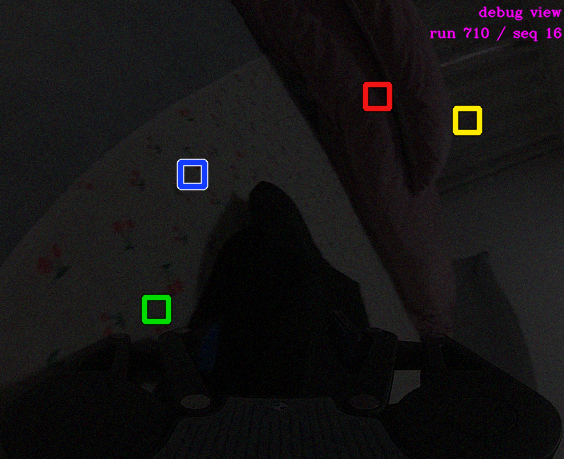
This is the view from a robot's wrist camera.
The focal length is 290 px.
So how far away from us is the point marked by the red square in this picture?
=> 51.2 cm
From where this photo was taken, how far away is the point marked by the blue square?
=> 18.0 cm
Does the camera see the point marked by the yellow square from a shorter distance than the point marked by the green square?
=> no
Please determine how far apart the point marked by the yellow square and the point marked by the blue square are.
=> 268.3 cm
